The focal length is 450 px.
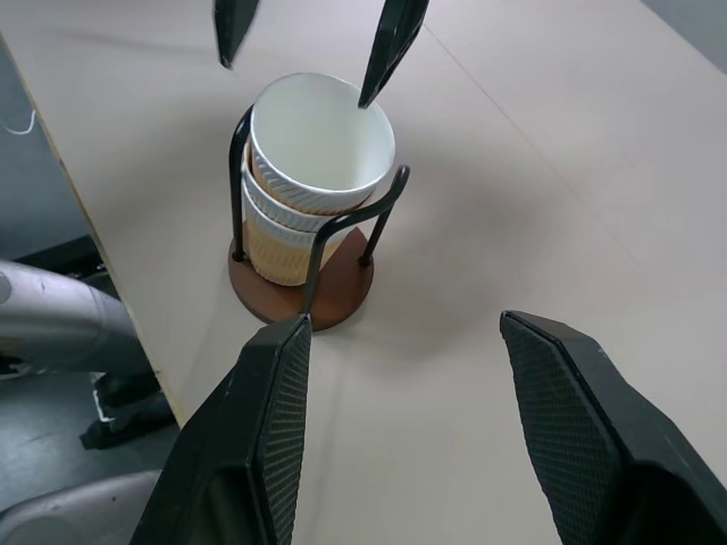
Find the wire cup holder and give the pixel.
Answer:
[328, 296]

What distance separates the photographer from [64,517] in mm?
350

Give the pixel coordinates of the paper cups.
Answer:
(312,172)

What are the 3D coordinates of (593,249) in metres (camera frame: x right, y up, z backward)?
(0.221, 0.022, -0.416)

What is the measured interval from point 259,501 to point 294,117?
0.641 ft

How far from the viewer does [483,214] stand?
403mm

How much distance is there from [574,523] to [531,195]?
399 mm

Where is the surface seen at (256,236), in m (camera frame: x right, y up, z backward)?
(-0.058, 0.021, -0.259)

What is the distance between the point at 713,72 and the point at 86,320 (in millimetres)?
884

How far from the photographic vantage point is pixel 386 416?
298 mm

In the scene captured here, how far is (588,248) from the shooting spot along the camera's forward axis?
1.363 feet

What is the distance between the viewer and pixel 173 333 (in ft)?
0.95

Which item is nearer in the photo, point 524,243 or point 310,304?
point 310,304

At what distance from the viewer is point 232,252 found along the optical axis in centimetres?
32.1

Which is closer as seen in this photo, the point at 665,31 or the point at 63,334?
the point at 63,334

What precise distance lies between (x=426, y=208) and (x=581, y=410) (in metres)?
0.33

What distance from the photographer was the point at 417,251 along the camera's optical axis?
0.36 m

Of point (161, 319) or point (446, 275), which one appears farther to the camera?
point (446, 275)

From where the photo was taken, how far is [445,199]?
0.40m
